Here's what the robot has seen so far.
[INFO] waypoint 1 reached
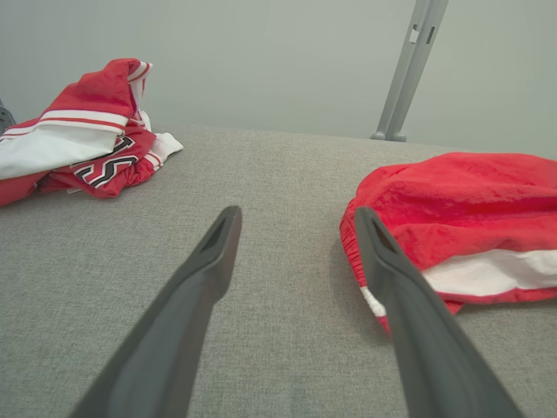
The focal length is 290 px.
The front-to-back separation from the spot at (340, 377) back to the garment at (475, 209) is 0.04 m.
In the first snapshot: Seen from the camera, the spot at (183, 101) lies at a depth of 0.67 m.
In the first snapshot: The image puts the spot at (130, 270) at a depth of 0.22 m.
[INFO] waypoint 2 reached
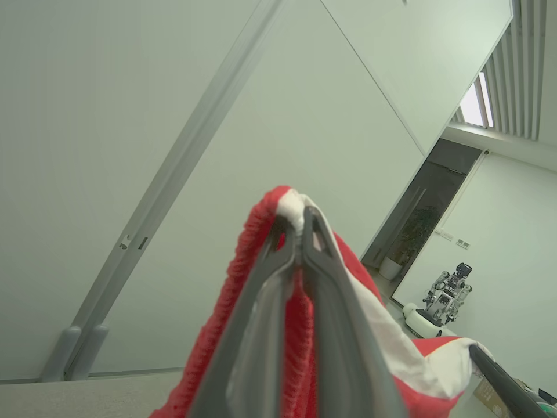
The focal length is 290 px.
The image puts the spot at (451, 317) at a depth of 3.16 m.
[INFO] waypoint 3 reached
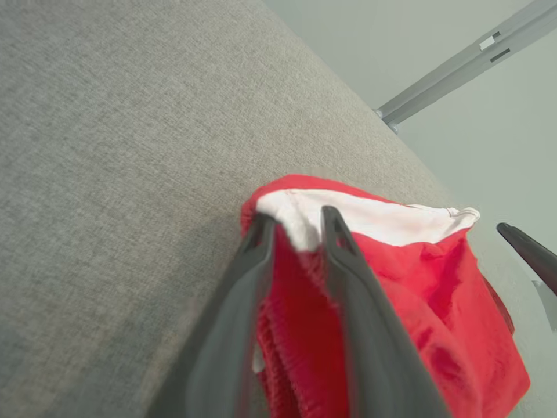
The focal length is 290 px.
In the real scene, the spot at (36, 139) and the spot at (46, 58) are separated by 0.04 m, point to point.
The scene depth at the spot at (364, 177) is 0.24 m.
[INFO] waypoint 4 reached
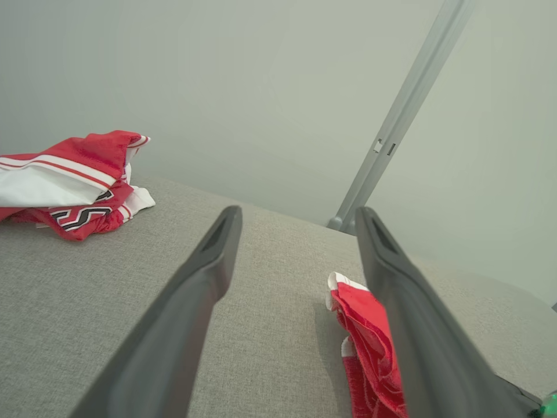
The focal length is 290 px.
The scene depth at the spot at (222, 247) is 0.09 m.
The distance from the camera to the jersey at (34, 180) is 0.26 m.
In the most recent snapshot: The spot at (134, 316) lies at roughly 0.25 m from the camera.
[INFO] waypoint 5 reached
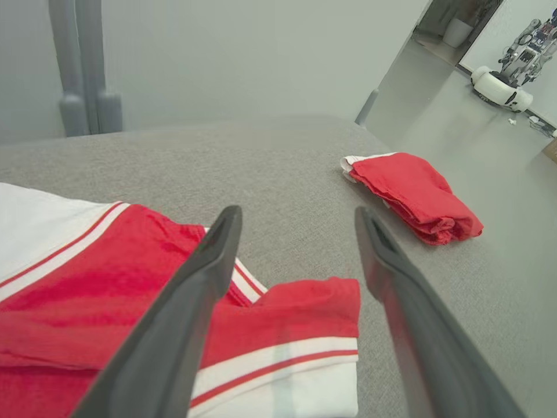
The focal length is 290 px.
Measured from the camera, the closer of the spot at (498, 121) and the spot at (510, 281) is the spot at (510, 281).
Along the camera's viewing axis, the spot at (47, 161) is 0.25 m out.
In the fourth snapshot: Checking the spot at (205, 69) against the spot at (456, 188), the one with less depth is the spot at (205, 69).
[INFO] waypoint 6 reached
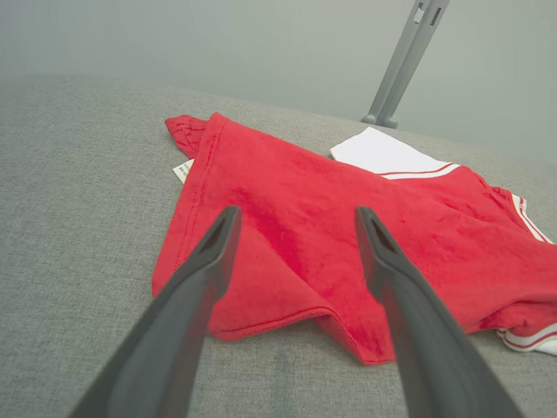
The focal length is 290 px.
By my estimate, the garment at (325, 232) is 0.23 m from the camera.
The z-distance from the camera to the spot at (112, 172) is 0.24 m.
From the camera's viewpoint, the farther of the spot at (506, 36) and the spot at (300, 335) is the spot at (506, 36).
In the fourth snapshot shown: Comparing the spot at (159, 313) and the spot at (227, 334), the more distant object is the spot at (227, 334).
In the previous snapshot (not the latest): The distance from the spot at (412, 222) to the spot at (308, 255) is 0.14 m.
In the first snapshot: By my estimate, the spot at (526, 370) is 0.18 m from the camera.
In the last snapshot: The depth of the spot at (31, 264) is 0.18 m.
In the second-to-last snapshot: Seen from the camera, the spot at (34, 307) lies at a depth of 0.16 m.
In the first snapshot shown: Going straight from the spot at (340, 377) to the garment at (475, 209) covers 0.16 m.
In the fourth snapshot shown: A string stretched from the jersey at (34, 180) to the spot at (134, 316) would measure 0.16 m.
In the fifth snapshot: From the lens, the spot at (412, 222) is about 0.32 m away.
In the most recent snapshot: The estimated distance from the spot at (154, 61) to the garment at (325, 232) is 0.60 m.
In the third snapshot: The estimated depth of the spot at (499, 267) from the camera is 0.40 m.
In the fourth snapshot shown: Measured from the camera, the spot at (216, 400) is 0.22 m away.
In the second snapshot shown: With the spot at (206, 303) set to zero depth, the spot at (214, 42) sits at -0.30 m.
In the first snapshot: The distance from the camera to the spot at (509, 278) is 0.20 m.
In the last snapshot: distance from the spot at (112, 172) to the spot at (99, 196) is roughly 0.03 m
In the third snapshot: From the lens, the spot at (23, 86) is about 0.11 m away.
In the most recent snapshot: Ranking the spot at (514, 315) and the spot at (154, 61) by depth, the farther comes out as the spot at (154, 61).
